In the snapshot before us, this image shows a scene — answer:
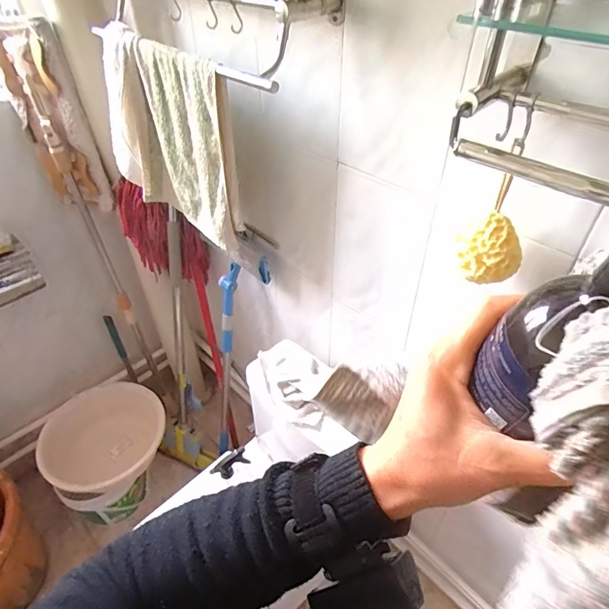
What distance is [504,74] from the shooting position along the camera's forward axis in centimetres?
47.2

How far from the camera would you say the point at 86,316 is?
1.47m

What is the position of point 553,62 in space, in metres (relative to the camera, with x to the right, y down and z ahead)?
(0.261, -0.254, 0.445)

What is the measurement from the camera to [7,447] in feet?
5.03

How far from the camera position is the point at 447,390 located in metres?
0.23

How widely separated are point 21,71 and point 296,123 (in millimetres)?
669

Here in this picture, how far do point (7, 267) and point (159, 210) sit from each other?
0.43 metres

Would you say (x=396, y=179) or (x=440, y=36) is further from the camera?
(x=396, y=179)

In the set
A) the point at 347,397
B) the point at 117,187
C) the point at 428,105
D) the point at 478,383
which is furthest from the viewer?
the point at 117,187

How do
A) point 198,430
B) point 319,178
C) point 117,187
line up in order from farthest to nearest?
1. point 198,430
2. point 117,187
3. point 319,178

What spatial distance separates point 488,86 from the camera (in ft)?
1.41

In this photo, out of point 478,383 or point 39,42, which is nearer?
point 478,383

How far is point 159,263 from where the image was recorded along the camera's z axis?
4.134 feet

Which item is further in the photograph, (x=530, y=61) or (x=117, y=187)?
(x=117, y=187)

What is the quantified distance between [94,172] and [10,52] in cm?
28.6

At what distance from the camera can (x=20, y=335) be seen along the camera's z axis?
133.4 centimetres

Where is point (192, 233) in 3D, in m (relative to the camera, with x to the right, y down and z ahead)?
(-0.327, -0.207, 1.231)

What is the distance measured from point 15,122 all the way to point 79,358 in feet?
2.75

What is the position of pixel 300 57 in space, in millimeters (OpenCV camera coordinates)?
(-7, -394, 673)

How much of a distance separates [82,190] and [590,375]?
1.25m

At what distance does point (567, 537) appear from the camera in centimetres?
14.3

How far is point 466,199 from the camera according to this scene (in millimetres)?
598

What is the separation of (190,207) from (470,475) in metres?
0.85
